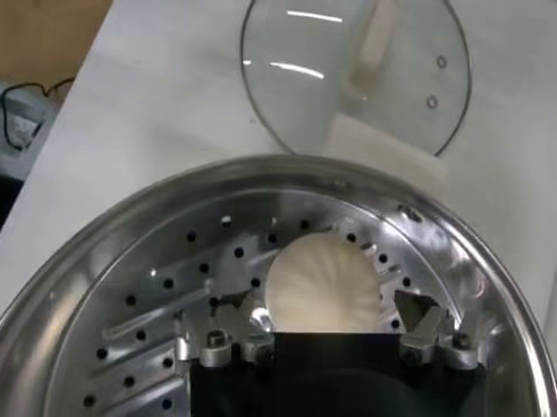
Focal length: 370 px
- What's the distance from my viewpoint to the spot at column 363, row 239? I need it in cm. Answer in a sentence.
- The depth of the spot at column 363, row 239 is 26.3 centimeters.
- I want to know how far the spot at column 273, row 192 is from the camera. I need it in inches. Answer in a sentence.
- Measured from the camera, the spot at column 273, row 192 is 10.4 inches away.
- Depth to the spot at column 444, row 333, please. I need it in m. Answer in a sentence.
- Along the camera's viewing axis, the spot at column 444, row 333 is 0.156 meters out.
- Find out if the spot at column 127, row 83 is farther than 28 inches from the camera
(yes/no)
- no
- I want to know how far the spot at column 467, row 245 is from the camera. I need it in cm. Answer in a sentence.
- The spot at column 467, row 245 is at a depth of 24.1 centimeters.
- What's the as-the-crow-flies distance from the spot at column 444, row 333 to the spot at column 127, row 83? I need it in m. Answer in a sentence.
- The spot at column 444, row 333 and the spot at column 127, row 83 sit about 0.397 meters from each other.
